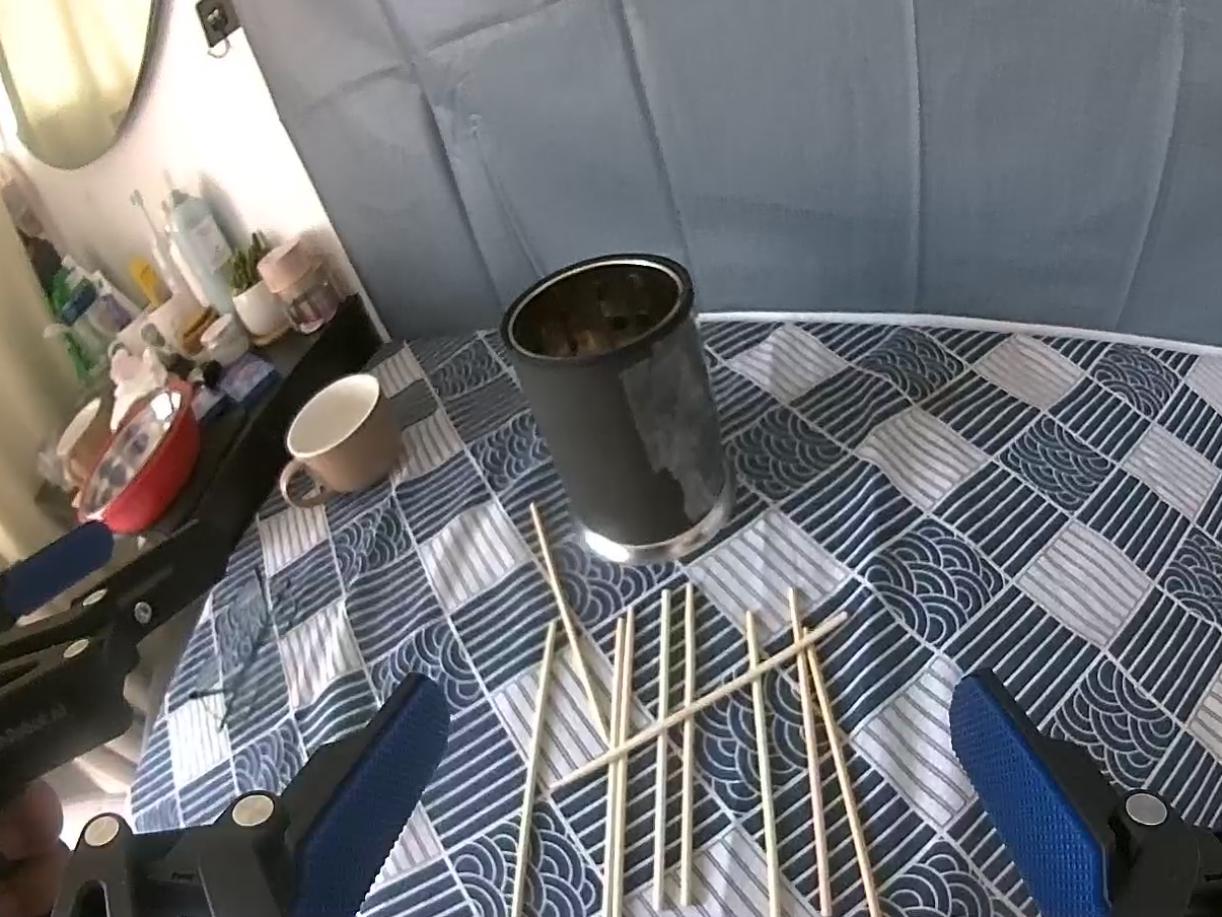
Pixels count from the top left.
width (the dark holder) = 100 mm
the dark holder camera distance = 320 mm
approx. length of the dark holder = 197 mm
